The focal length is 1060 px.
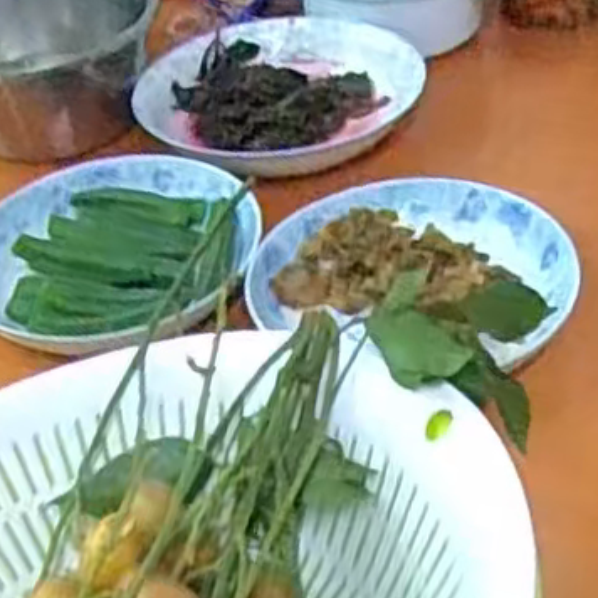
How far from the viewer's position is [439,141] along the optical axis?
789 mm

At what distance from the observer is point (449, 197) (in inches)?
24.93

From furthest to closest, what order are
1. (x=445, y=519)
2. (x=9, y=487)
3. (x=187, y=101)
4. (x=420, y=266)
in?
(x=187, y=101)
(x=420, y=266)
(x=9, y=487)
(x=445, y=519)

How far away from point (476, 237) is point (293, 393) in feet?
0.81

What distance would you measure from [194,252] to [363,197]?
0.11 m

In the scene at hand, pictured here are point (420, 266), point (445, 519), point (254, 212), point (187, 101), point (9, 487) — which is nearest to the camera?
point (445, 519)

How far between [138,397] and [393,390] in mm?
110

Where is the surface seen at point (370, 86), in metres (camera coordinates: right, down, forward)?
(0.052, -0.154, 0.771)

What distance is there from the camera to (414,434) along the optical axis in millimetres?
384

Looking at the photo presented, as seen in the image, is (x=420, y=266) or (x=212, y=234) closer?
(x=420, y=266)

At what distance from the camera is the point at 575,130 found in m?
0.78

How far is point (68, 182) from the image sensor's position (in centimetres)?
69.0

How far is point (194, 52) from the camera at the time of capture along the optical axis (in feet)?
2.73

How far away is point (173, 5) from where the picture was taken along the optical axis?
95.1 centimetres

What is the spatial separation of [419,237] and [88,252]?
186mm

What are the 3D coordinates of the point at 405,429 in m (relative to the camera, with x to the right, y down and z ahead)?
(0.039, 0.048, 0.387)

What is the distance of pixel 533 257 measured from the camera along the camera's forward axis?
1.928 ft

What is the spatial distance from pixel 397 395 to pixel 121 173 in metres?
0.35

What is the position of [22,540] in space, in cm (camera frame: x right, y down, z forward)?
(-11.2, 9.8, 43.2)

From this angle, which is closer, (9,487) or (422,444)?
(422,444)

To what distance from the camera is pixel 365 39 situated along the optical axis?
78.6cm

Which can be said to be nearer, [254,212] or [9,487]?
[9,487]

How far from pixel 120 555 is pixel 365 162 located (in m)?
0.42
